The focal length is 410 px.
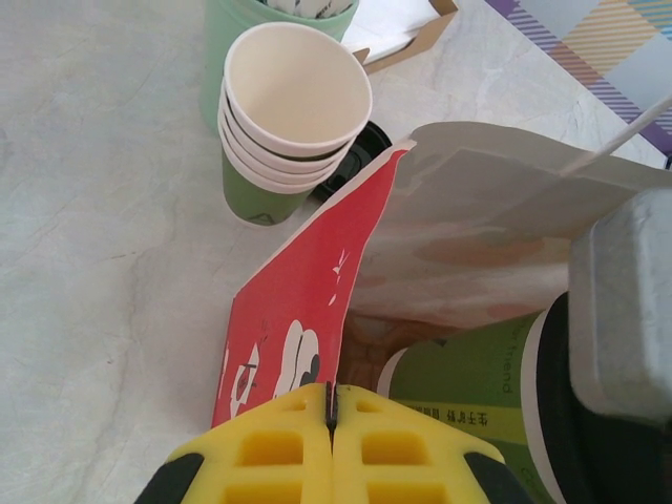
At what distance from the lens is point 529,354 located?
141 millimetres

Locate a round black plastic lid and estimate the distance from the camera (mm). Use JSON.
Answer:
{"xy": [580, 446], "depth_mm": 122}

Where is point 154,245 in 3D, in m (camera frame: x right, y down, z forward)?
(-0.144, -0.007, 0.337)

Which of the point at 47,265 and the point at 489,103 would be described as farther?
the point at 489,103

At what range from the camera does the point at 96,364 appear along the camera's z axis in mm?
297

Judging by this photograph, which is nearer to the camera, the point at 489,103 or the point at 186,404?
the point at 186,404

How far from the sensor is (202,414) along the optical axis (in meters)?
0.31

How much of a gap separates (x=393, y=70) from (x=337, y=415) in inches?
19.07

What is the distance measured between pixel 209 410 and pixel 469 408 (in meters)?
0.22

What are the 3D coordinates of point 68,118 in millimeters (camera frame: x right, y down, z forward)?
(-223, -115, 348)

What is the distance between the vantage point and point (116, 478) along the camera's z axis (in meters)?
0.28

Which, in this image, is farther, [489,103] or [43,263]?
[489,103]

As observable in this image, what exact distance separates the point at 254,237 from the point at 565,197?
0.28 meters

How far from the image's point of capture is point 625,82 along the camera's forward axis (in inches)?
24.95

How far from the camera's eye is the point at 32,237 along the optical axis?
310 mm

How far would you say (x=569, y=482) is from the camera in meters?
0.12

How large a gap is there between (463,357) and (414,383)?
0.03 metres

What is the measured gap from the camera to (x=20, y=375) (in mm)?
281
